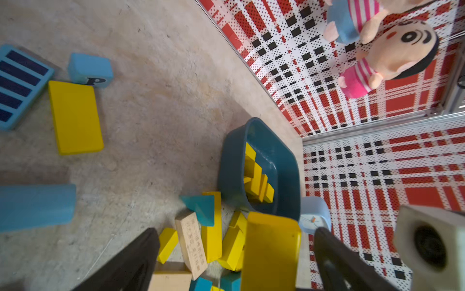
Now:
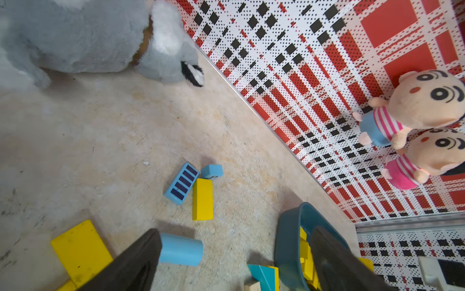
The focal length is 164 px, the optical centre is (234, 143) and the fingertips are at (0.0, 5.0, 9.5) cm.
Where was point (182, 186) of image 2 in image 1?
[2, 94]
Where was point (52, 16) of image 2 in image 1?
out of view
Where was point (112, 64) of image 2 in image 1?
out of view
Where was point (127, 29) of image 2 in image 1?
out of view
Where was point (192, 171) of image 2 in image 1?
[32, 65]
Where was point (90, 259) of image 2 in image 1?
out of view
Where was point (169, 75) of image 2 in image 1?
out of view
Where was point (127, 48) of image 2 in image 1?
out of view
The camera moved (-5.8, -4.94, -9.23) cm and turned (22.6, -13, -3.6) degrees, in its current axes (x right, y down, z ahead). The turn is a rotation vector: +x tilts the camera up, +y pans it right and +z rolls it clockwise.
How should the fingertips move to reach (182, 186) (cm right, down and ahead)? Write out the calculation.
In image 1: (2, 94)
Lens distortion: small
Without the rotation = (2, 94) rotated by (-22.6, 13, 3.6) degrees = (94, 154)
Disparity in x = 94 - 182 = -88 px
Pixels from centre = 94 - 234 = -140 px
Depth = (focal length · move right - pixels from centre · move ahead) / disparity = (164 · (-5.8) - (-140) · (-9.23)) / (-88) = (-951.2 - 1292.2) / (-88) = -2243.4 / (-88) = 25.5 cm
Right of the camera ≈ -8.2 cm
Down from the camera ≈ 6.2 cm
From the fingertips = (right, down, depth) - fingertips = (-8.2, 6.2, 25.5) - (0.0, 5.0, 9.5) = (-8.2, 1.2, 16.0) cm
If I closed now, would that point be between the fingertips? no
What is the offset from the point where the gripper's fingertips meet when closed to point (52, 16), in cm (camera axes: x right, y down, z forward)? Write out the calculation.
In image 1: out of view, so can't triangulate
Estimated depth ≈ 15.3 cm
Right of the camera ≈ -17.2 cm
Down from the camera ≈ -11.2 cm
From the fingertips = (right, down, depth) - fingertips = (-17.2, -11.2, 15.3) - (0.0, 5.0, 9.5) = (-17.2, -16.2, 5.8) cm
If I closed now, would that point be between the fingertips? no
